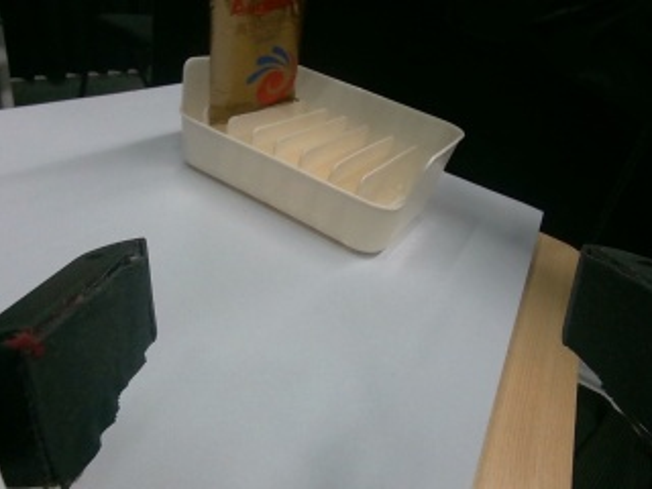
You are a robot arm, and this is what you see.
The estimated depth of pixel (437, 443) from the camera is 23cm.
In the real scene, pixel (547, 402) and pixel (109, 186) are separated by 37cm, point to point.
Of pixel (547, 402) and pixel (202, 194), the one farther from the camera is pixel (202, 194).
